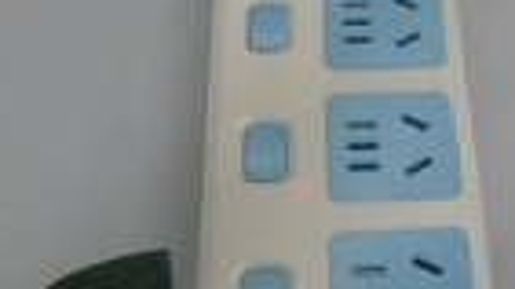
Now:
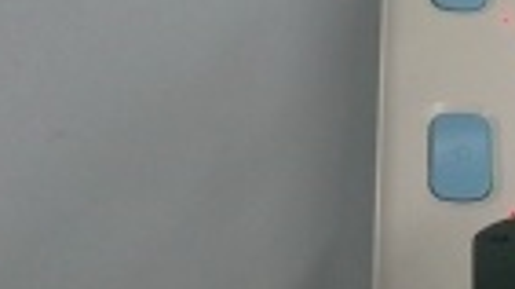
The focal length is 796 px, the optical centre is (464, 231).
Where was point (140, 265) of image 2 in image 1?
[40, 253]
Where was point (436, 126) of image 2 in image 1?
[249, 132]
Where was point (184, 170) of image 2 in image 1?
[74, 182]
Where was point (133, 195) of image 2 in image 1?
[34, 203]
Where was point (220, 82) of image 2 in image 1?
[102, 117]
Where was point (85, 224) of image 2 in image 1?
out of view
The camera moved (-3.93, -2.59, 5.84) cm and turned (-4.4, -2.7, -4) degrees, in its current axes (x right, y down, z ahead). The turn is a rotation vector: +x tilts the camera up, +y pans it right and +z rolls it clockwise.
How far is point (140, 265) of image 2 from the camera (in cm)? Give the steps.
Match in image 1: (40, 253)
Lens distortion: small
Corrected for the turn = (40, 253) rotated by (4.4, 2.7, 4) degrees = (88, 164)
Disparity in y = 164 - 265 = -101 px
Pixels from centre = 164 - 231 = -67 px
Depth = (focal length * move down - pixels from centre * move ahead) / disparity = (796 * (-2.59) - (-67) * 5.84) / (-101) = (-2061.64 - (-391.28)) / (-101) = -1670.36 / (-101) = 16.5 cm
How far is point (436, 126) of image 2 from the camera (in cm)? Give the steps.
Match in image 1: (249, 132)
Lens distortion: small
Corrected for the turn = (249, 132) rotated by (4.4, 2.7, 4) degrees = (296, 57)
Disparity in x = 296 - 436 = -140 px
Pixels from centre = 296 - 464 = -168 px
Depth = (focal length * move right - pixels from centre * move ahead) / disparity = (796 * (-3.93) - (-168) * 5.84) / (-140) = (-3128.28 - (-981.12)) / (-140) = -2147.16 / (-140) = 15.3 cm
